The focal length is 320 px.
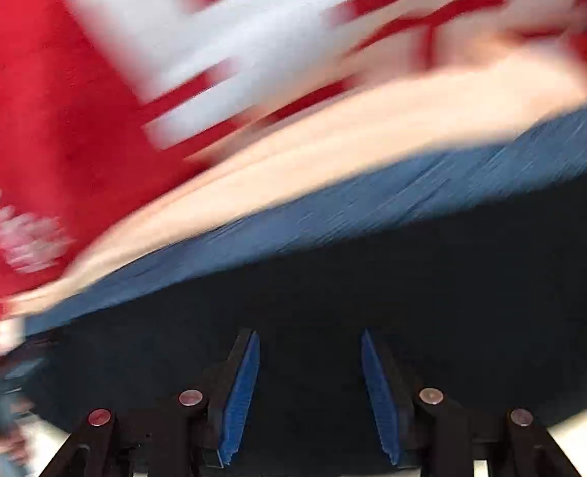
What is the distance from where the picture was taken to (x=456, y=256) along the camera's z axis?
15.4 cm

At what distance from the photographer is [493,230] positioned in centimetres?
14.8

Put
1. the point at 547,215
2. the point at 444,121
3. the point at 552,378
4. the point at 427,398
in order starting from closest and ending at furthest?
1. the point at 427,398
2. the point at 552,378
3. the point at 547,215
4. the point at 444,121

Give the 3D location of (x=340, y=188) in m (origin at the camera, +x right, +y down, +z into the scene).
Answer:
(0.029, -0.031, 0.192)

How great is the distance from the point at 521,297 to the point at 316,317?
11.6 cm

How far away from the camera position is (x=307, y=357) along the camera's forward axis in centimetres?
17.4

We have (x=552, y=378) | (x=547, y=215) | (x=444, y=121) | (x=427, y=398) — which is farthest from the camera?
(x=444, y=121)

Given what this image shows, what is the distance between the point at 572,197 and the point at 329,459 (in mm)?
212

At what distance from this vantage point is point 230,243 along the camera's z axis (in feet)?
0.71

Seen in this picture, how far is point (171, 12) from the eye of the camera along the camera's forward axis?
0.461ft

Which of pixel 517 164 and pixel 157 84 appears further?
pixel 157 84

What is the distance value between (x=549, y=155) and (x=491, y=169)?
0.04 meters

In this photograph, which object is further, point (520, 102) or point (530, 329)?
point (520, 102)

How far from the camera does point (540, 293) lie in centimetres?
12.7

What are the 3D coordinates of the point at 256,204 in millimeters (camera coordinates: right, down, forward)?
(-25, -23, 215)

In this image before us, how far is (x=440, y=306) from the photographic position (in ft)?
0.49

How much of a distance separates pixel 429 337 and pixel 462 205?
0.07m

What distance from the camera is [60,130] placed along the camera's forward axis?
0.19 m

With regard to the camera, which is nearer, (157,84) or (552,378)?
(552,378)

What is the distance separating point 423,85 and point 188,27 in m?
0.16

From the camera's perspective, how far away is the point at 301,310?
0.602ft

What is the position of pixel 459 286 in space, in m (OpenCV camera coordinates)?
(0.087, 0.024, 0.149)

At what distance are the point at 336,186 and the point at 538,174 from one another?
0.419ft
